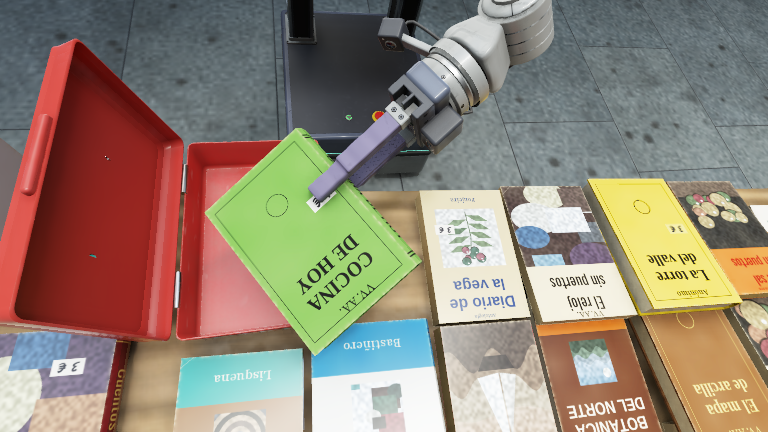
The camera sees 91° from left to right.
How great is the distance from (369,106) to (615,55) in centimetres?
151.5

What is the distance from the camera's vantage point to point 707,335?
520 millimetres

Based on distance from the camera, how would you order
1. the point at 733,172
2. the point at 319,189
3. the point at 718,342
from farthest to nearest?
the point at 733,172 → the point at 718,342 → the point at 319,189

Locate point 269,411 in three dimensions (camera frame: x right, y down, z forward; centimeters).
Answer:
(-12.4, 21.3, 41.3)

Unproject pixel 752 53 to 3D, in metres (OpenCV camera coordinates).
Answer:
(2.103, -0.927, 2.166)

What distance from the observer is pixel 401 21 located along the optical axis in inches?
14.53

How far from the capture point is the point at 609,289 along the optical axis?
52.6cm

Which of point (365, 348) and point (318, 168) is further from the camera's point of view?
point (365, 348)

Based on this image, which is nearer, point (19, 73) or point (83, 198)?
point (83, 198)

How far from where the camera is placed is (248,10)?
1668 mm

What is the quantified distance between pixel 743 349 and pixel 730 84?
219.5 cm

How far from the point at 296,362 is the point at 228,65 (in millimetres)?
1434

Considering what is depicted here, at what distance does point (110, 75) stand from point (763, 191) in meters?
1.033

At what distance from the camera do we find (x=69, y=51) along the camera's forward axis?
12.94 inches

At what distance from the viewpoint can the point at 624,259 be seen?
545 mm

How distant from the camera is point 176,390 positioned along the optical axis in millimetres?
424

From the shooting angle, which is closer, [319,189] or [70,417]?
[319,189]

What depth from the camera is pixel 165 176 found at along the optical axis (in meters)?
0.468

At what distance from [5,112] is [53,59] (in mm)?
1401

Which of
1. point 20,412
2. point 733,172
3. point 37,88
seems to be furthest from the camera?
point 733,172

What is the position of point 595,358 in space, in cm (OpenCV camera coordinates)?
(27.8, 18.7, 49.9)

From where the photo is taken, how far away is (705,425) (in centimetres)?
45.5

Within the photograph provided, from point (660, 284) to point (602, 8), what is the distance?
2.190 metres
